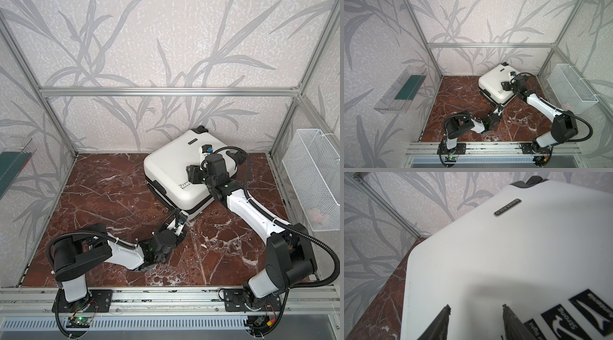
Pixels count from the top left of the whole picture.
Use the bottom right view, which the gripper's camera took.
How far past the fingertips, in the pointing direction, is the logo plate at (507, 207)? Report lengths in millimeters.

142

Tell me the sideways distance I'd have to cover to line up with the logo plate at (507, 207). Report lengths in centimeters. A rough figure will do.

right by 7

